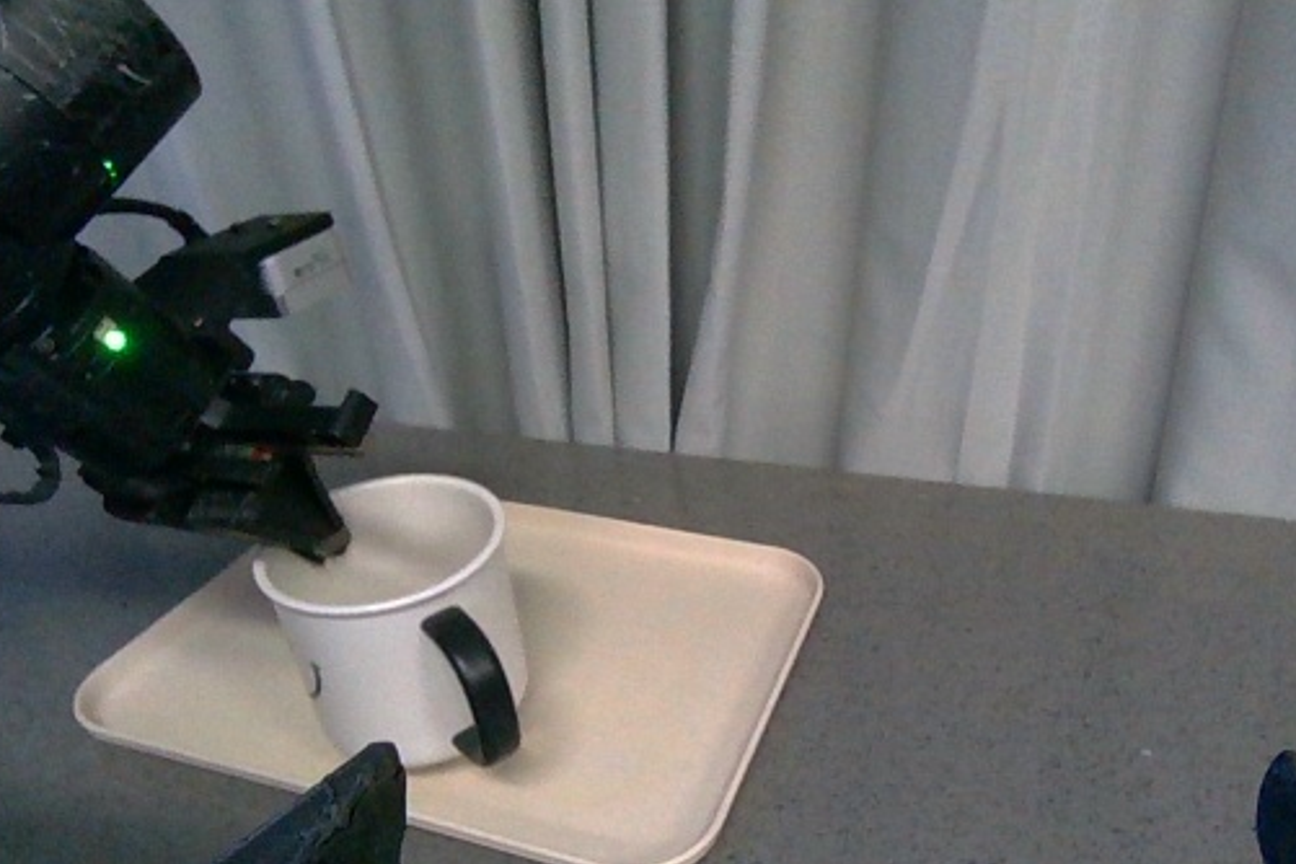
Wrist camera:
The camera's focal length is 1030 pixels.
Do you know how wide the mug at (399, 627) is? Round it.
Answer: 9 cm
